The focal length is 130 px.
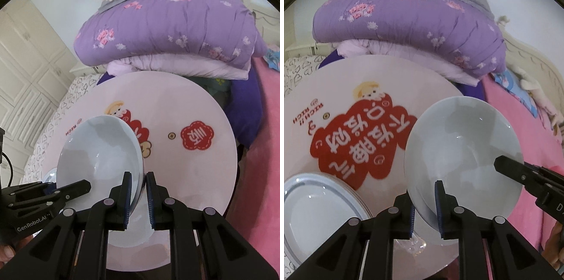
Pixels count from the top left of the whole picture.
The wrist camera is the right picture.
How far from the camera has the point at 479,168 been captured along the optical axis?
164 millimetres

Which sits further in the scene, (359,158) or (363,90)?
(363,90)

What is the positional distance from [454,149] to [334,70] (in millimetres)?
407

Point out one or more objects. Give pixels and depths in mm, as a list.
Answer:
- round tabletop (390,71): 365 mm

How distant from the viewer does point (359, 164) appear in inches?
9.54

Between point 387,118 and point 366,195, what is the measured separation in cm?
17.1

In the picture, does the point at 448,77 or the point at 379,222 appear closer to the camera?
the point at 379,222

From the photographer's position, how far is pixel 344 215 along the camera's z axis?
0.188 meters

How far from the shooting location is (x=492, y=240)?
0.174ft

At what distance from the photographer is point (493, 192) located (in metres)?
0.150

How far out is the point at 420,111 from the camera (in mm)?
338

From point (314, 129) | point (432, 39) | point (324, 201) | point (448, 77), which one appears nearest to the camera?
point (324, 201)

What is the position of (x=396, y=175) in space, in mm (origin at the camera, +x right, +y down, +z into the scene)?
(-54, 69, 257)

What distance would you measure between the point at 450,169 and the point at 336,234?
13.4 centimetres

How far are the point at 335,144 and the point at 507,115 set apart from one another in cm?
87.9

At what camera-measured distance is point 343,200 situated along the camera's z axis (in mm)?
194

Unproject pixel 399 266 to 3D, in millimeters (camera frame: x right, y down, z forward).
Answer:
(-50, 244, 179)

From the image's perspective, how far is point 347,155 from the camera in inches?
9.46
